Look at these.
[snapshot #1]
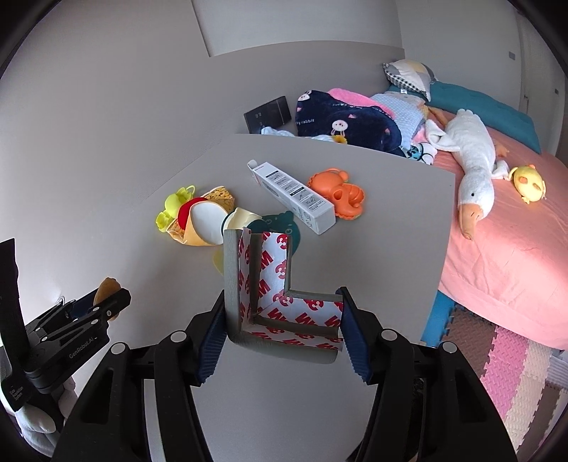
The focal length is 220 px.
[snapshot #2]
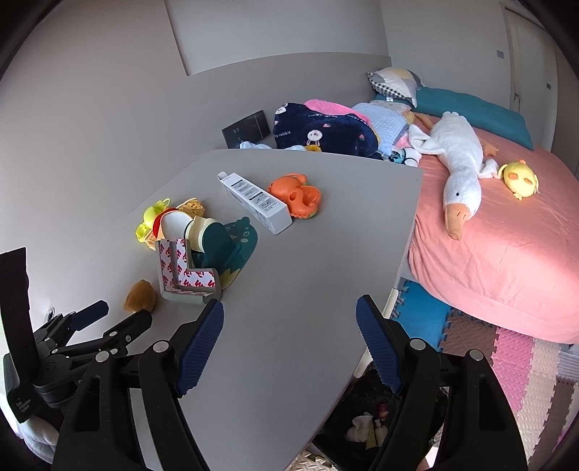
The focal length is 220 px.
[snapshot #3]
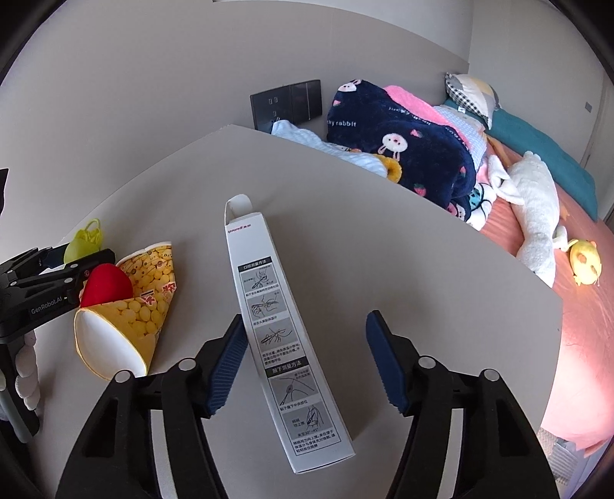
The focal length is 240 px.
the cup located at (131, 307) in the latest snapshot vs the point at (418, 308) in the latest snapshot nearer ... the cup located at (131, 307) in the latest snapshot
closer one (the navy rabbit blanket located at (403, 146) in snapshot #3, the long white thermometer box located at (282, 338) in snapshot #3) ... the long white thermometer box
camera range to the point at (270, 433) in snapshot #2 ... 4.4 inches
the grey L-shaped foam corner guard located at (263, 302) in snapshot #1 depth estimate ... 4.3 inches
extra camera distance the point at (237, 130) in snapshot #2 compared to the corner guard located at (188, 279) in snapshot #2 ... 14.3 inches
